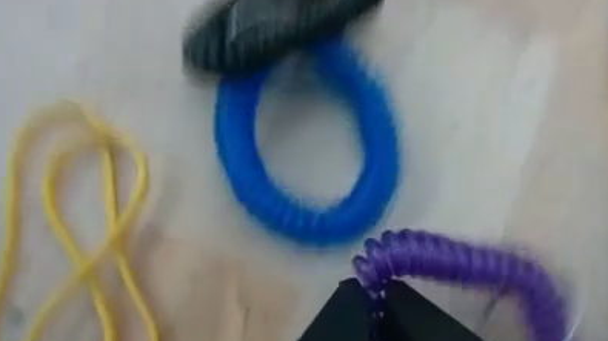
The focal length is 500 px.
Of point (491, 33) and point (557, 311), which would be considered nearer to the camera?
point (557, 311)

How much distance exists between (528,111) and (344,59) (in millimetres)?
54

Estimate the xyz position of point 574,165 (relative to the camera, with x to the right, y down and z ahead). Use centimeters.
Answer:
(7.4, -0.2, 13.2)

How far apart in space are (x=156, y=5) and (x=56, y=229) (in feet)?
0.224

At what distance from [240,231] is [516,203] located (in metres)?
0.073

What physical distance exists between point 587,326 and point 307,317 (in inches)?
2.81

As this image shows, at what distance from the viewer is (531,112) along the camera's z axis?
137 mm

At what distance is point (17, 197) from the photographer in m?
0.132

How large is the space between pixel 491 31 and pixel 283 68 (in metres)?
0.061

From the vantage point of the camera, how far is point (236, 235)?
5.05 inches

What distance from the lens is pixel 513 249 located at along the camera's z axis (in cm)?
12.6

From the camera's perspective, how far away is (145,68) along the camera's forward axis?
14.2cm

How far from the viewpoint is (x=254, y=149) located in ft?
0.413

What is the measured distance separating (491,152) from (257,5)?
7.3 centimetres

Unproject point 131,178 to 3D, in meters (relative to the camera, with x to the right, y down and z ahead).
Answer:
(-0.045, 0.002, 0.133)

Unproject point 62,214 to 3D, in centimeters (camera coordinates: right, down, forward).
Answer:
(-6.2, 1.1, 13.1)

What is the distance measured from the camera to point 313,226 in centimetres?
12.1

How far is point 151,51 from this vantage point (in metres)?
0.144

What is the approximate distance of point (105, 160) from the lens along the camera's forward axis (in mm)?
134

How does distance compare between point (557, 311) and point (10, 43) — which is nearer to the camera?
point (557, 311)
